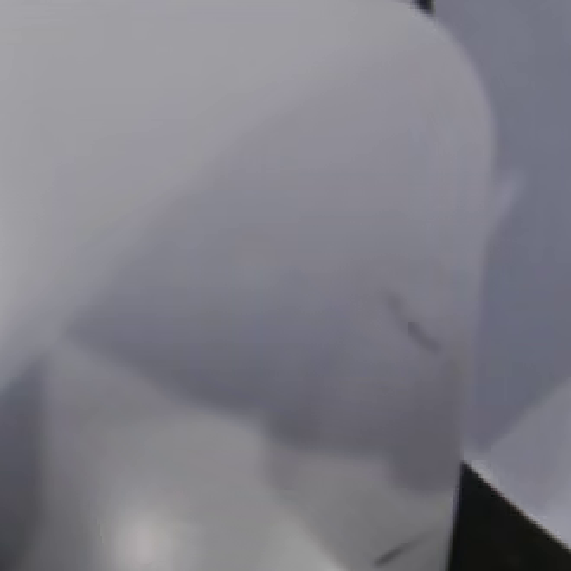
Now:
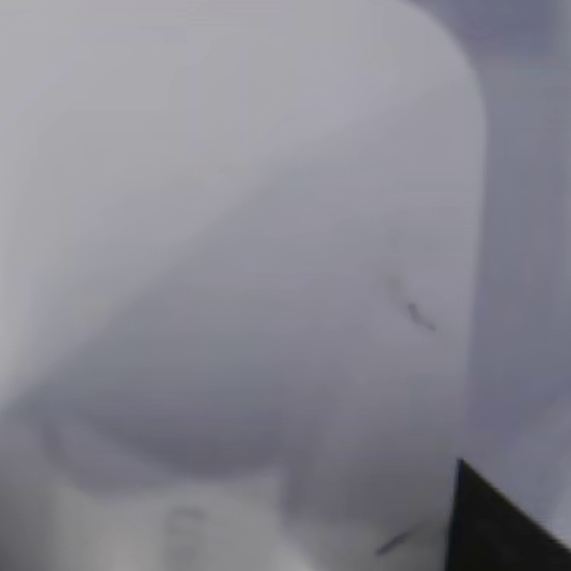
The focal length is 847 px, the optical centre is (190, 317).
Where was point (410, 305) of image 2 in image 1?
moved
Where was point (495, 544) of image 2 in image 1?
on the gripper
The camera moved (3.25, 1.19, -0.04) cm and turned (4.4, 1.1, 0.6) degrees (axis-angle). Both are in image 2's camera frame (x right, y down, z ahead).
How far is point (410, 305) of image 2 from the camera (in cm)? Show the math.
In image 1: it moved, so can't triangulate
Depth by eye ≈ 9.0 cm
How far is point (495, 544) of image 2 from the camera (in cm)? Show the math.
In image 1: it moves with the camera, so can't triangulate
Depth by eye ≈ 8.8 cm
